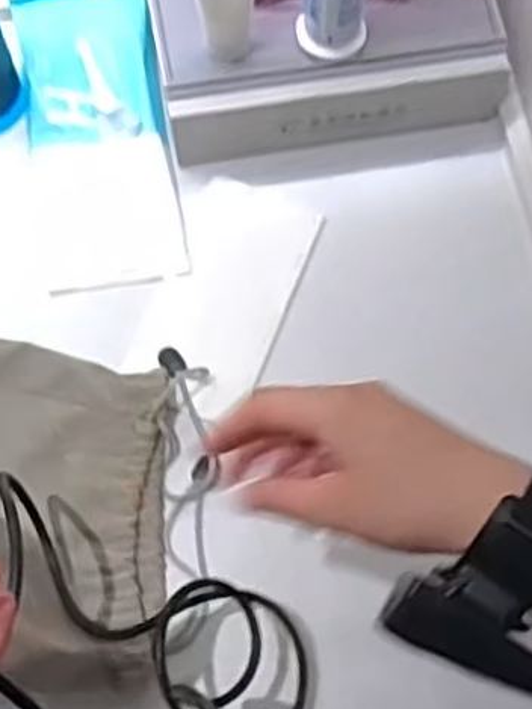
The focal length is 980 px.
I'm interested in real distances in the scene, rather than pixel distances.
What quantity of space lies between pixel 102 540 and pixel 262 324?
0.18 m

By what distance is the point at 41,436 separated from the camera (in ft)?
2.13

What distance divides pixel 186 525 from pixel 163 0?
1.210ft

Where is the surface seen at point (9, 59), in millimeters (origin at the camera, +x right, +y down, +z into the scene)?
(-186, -213, 731)

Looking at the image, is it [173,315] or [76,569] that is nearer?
[76,569]

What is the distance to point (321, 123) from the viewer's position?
0.72m

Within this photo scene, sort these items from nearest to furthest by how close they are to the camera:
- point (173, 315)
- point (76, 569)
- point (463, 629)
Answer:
point (463, 629), point (76, 569), point (173, 315)

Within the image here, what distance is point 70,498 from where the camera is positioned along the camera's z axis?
2.086ft

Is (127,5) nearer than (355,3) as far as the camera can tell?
No

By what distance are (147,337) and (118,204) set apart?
114 mm

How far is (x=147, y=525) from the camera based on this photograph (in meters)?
0.64

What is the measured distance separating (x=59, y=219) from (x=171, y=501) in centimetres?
23.5

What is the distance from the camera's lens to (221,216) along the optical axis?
0.72 m

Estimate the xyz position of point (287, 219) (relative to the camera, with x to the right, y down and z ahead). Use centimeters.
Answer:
(1.6, -9.7, 71.8)

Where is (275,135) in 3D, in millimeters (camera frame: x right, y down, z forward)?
(7, -159, 726)

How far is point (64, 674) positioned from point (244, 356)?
242mm

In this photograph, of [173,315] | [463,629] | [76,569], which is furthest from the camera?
[173,315]

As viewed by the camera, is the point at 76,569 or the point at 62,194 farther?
the point at 62,194

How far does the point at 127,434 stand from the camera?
640 mm

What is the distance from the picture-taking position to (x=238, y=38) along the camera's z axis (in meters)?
0.67

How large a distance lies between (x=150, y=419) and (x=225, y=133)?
22.0 centimetres

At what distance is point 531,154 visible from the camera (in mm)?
724

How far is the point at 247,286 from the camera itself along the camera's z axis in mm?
698
